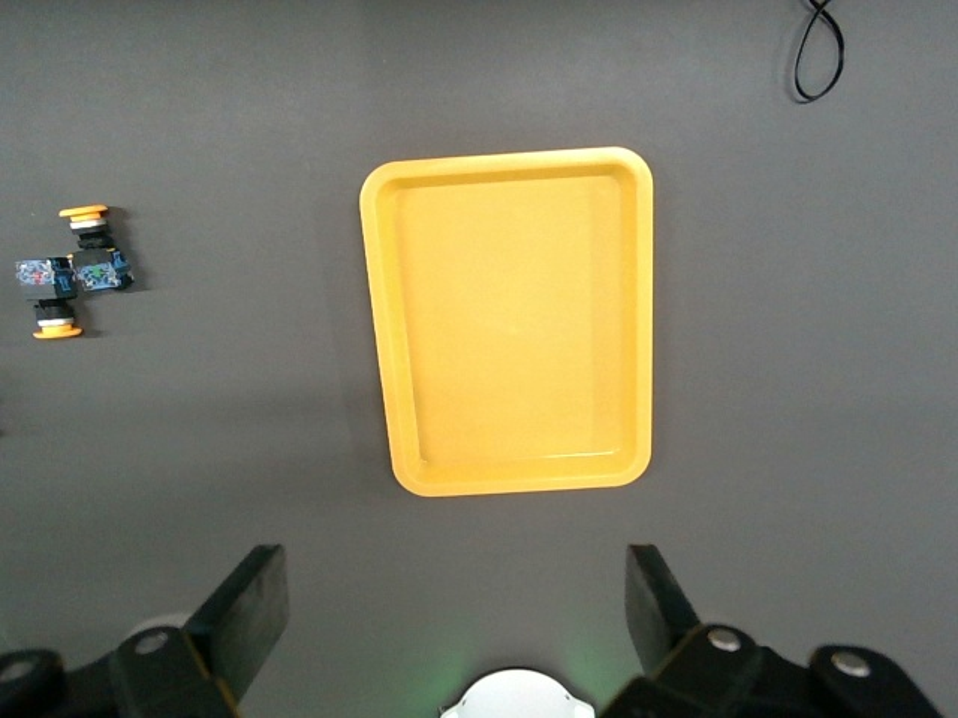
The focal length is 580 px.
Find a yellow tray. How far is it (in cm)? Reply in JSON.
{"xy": [509, 322], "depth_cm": 57.8}
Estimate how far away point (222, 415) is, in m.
0.61
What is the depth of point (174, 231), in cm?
56.2
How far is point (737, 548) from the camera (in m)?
0.65
